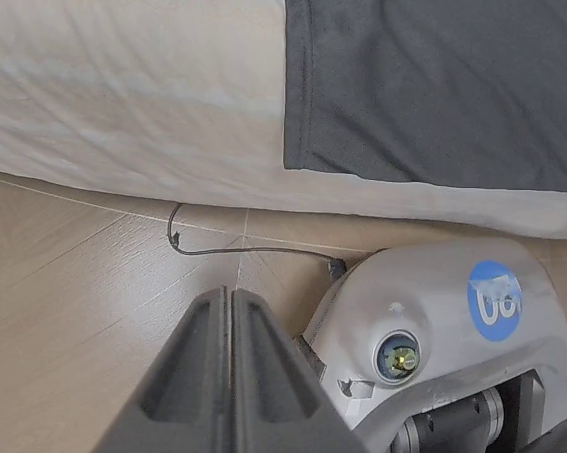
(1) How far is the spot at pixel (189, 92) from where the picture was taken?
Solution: It's 7.0 inches away.
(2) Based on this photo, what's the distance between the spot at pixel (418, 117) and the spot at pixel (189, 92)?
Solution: My estimate is 6.4 inches.
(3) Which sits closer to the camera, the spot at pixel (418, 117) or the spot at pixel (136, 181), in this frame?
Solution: the spot at pixel (418, 117)
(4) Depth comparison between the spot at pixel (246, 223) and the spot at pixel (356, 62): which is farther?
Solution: I'd go with the spot at pixel (246, 223).
